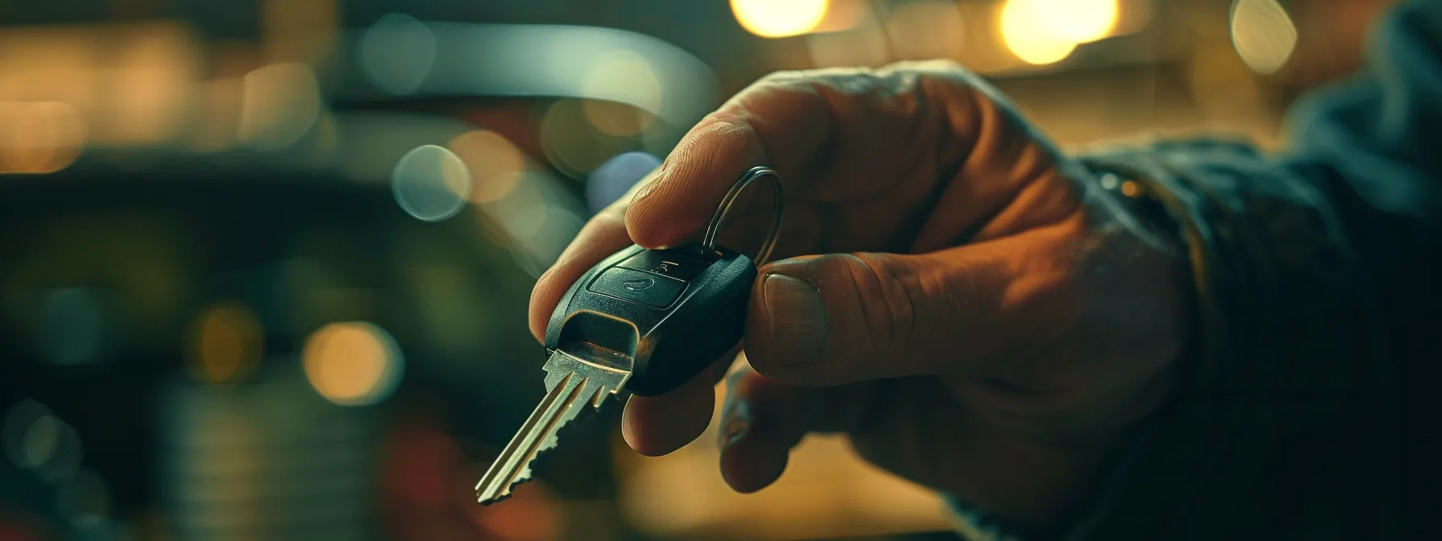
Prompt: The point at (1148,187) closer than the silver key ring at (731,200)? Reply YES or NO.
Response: NO.

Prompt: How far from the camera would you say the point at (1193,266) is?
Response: The depth is 287 millimetres.

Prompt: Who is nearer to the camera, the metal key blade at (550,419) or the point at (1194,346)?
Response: Looks like the metal key blade at (550,419).

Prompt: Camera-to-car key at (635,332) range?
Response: It's 206 millimetres away.

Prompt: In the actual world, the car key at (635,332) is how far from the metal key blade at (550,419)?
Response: About 23 millimetres apart.

